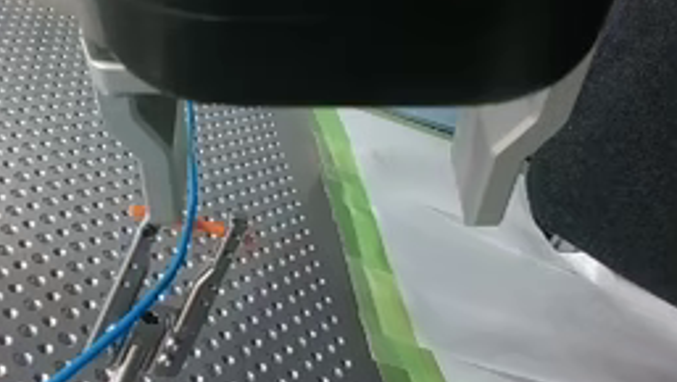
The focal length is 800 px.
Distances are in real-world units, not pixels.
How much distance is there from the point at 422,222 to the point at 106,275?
0.34 m

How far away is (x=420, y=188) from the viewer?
799 mm

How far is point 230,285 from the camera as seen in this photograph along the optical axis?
0.51 metres

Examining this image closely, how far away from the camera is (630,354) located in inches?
27.78

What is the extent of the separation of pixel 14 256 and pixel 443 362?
0.28 metres

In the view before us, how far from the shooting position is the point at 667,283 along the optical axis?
33.53 inches

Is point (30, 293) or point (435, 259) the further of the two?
point (435, 259)

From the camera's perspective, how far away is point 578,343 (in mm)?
677

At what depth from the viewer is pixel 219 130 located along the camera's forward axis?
694 mm

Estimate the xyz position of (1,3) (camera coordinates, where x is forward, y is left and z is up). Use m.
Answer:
(0.712, 0.311, 0.173)

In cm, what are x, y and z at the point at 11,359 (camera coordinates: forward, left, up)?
(37.3, 15.6, -8.1)

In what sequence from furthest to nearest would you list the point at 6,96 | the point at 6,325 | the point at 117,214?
the point at 6,96 > the point at 117,214 > the point at 6,325

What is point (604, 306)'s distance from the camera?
790 millimetres

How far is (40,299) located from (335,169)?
36.1 centimetres

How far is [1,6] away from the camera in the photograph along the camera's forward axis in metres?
0.71

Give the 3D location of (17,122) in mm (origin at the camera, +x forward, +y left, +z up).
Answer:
(555, 230, 49)

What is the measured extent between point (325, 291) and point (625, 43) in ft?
1.63

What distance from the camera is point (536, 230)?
906 millimetres

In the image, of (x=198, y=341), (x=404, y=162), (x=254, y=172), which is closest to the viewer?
(x=198, y=341)

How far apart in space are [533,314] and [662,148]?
26.3 centimetres

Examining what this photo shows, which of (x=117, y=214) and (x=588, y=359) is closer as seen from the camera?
(x=117, y=214)

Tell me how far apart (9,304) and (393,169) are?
0.47 meters

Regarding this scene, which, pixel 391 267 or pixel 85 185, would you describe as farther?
pixel 391 267
